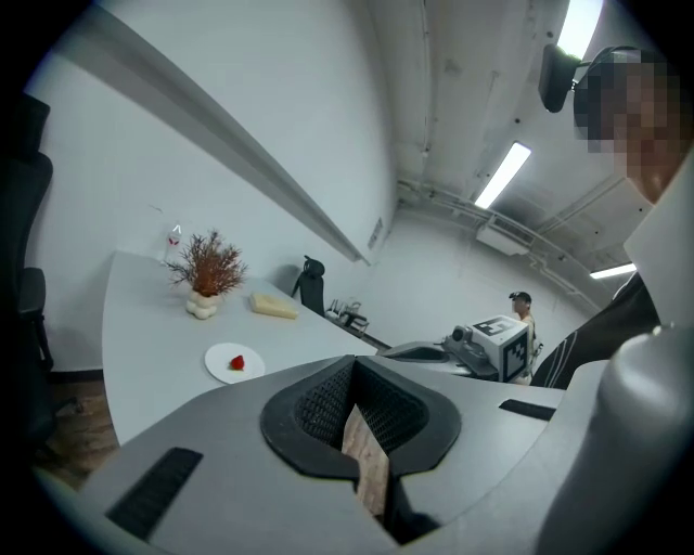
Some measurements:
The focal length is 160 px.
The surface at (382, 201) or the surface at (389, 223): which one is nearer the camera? The surface at (382, 201).
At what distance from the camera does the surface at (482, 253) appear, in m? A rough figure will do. 2.7 m.
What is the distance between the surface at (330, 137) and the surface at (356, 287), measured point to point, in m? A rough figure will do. 2.6 m.
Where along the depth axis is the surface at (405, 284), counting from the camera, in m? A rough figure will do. 3.1 m.
